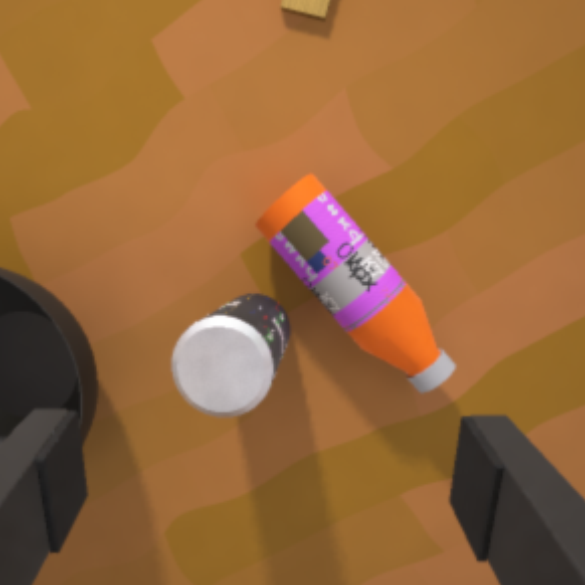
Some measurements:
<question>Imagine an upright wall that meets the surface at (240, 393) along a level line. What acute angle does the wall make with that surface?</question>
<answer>89 deg.</answer>
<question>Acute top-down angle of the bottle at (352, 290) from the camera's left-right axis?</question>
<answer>49 deg.</answer>
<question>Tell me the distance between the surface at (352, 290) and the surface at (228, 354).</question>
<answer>4.3 inches.</answer>
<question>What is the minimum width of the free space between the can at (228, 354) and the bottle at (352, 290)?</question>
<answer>1.0 inches.</answer>
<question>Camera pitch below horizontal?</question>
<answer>84 deg.</answer>
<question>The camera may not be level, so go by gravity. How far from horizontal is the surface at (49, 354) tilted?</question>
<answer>0 deg.</answer>
